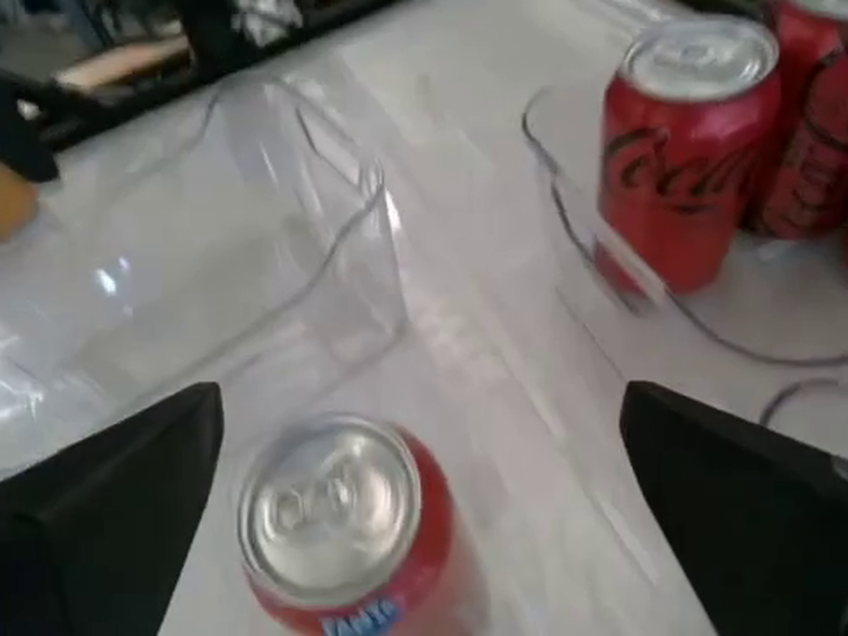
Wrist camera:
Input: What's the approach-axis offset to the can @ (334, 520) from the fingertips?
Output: 0.031 meters or so.
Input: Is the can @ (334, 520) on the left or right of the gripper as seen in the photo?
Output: Left, as far as I can tell.
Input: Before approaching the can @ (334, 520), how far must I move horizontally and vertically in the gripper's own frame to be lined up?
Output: Go 0.022 meters left and 0.052 meters down.
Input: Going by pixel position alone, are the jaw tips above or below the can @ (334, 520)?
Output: The jaw tips appear above the can @ (334, 520) in the photo.
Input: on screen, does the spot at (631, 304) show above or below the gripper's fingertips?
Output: The spot at (631, 304) appears above the gripper's fingertips in the photo.
